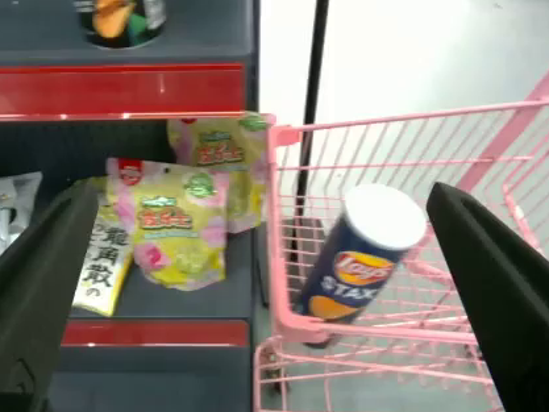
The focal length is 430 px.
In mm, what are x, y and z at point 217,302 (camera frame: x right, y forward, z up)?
(-87, 653, -146)

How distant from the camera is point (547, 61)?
92.34 inches

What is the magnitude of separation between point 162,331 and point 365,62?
2000mm

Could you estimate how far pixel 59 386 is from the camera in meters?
0.926

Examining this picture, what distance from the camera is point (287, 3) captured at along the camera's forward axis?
235.1 centimetres

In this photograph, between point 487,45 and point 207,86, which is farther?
point 487,45

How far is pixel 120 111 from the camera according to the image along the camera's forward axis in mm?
333

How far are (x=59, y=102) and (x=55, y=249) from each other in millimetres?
278

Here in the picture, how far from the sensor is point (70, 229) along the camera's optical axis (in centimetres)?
9.9

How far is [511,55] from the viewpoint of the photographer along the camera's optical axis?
238.5 centimetres

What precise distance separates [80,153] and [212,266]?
335 mm

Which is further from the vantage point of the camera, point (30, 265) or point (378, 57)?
point (378, 57)

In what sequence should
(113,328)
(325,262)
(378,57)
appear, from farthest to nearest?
(378,57)
(113,328)
(325,262)

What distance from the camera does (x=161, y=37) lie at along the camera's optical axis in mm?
340

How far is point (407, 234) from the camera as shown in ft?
1.233

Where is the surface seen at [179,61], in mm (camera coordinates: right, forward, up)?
(-72, 325, 110)

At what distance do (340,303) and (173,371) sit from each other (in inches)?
26.26

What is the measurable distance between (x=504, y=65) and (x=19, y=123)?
233.0cm

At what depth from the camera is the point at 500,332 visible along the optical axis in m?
0.097

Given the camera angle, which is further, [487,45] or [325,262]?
[487,45]

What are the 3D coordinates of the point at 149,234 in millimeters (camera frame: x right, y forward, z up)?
(-179, 606, -42)

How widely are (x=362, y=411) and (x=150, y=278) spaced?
0.661 m

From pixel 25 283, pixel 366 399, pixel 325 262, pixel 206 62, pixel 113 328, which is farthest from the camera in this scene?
pixel 366 399
